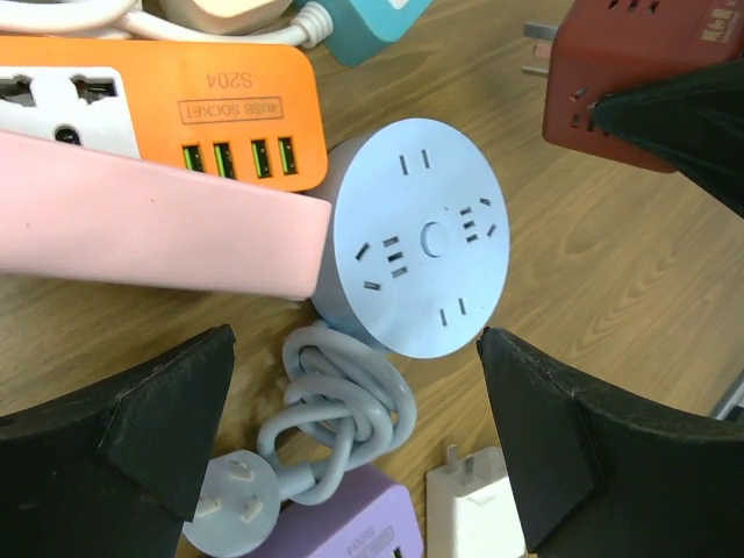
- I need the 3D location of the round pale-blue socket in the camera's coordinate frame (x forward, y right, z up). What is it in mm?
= [187, 20, 19]
